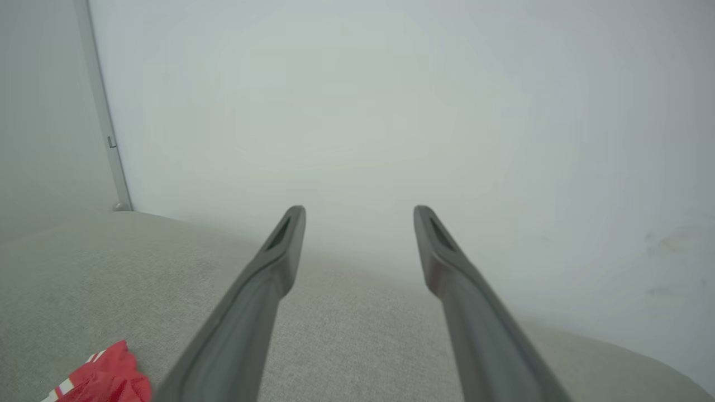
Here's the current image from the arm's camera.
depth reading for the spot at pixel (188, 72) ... 68.3 cm
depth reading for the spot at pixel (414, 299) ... 41.4 cm
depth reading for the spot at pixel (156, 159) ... 82.6 cm
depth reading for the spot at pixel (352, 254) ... 64.3 cm
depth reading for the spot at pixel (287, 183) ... 65.9 cm
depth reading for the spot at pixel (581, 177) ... 44.5 cm
